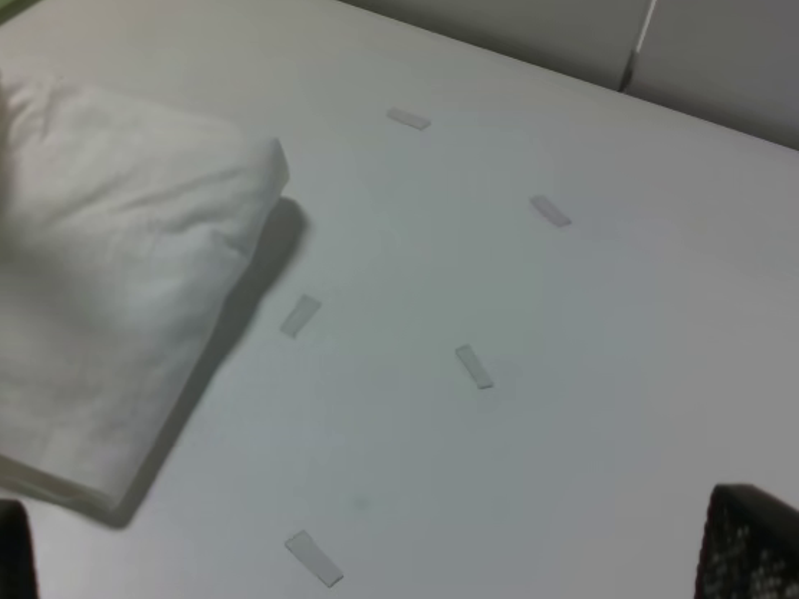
The camera is separated from the fabric @ (49,309) by 41 centimeters.
Horizontally, the fabric @ (49,309) is offset from the gripper to the left.
